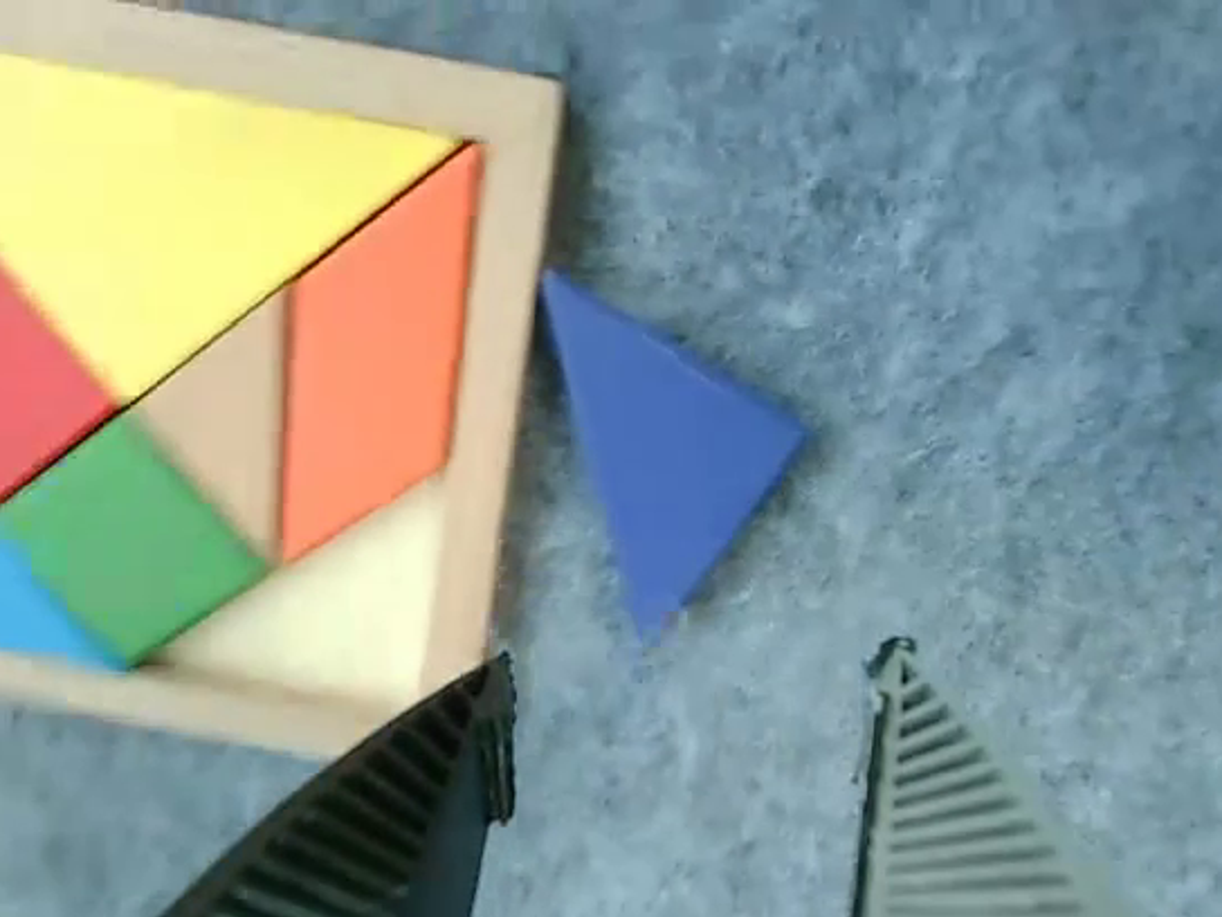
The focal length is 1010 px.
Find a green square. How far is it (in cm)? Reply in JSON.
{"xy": [124, 540], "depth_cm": 17.1}
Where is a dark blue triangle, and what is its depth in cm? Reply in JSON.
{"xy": [688, 450], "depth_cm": 15.5}
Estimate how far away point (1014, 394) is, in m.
0.156
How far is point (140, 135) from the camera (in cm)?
14.5
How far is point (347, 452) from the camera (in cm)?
16.1
